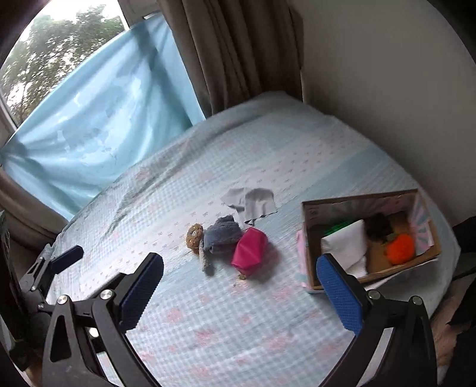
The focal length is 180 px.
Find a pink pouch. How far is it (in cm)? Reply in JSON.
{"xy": [252, 245], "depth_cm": 38.1}
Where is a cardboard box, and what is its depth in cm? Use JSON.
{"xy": [362, 207], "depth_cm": 33.4}
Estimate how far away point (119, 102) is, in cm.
67.5
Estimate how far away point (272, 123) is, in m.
0.65
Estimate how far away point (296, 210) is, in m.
0.45
